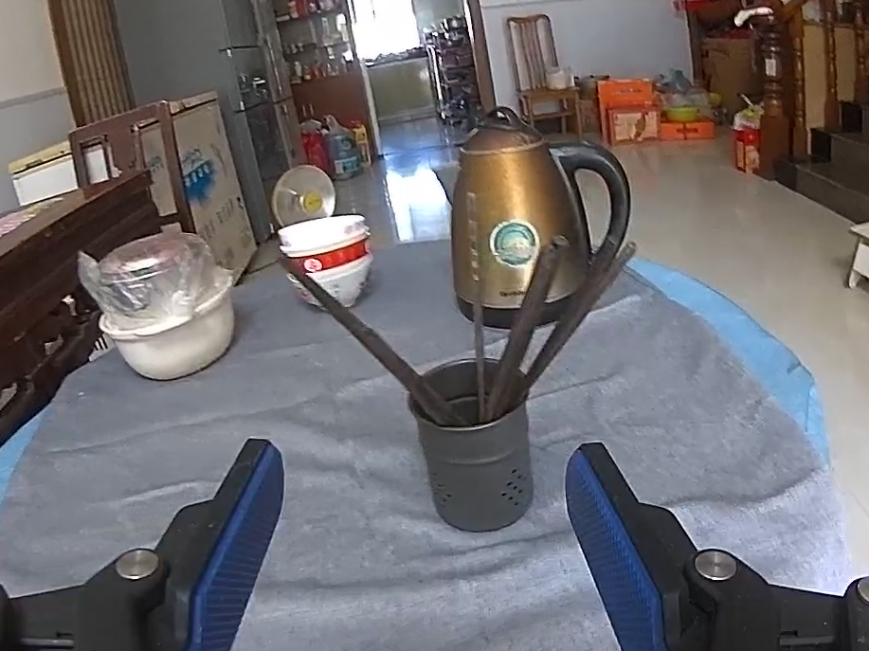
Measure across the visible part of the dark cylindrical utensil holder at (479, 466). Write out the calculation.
True span: about 12.2 cm
Edge pixels: (456, 362), (498, 527)
Span in pixels = sqrt((498 - 456)^2 + (527 - 362)^2) = 170 px
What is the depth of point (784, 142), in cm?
270.8
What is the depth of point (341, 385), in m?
0.596
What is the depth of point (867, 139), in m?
2.270
